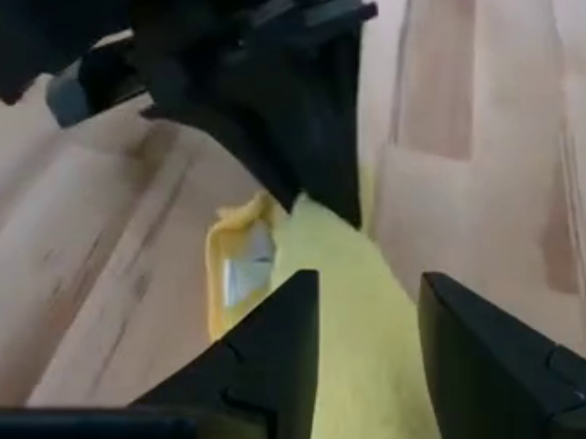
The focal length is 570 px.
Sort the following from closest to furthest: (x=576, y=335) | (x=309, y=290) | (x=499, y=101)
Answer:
(x=309, y=290)
(x=576, y=335)
(x=499, y=101)

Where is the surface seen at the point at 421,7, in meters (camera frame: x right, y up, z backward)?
(0.082, 0.134, -0.349)

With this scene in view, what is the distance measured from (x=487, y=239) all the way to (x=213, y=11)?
0.14 metres

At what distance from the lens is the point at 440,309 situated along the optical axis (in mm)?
89

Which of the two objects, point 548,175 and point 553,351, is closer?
point 553,351

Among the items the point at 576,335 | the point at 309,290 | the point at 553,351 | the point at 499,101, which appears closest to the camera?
the point at 553,351

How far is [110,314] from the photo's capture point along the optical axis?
0.20 meters

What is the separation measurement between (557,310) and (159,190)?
0.16 m

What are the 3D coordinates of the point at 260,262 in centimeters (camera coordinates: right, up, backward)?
(-1.2, -1.6, -21.4)

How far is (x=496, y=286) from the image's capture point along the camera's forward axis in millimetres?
213

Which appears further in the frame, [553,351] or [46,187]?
[46,187]

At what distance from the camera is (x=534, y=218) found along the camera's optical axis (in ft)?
0.78

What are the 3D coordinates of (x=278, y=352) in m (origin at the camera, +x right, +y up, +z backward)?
(-0.002, -0.017, -0.072)

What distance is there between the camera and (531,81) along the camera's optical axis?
304mm

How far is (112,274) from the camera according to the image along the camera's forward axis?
0.21 meters

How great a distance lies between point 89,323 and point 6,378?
0.03 meters

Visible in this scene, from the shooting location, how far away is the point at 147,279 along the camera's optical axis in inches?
8.16

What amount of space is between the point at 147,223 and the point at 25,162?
64mm

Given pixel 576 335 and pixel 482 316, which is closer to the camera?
pixel 482 316

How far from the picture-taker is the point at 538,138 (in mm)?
272

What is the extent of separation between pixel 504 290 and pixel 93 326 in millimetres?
149

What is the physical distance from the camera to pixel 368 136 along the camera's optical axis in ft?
0.87

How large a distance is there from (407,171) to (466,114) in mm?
57
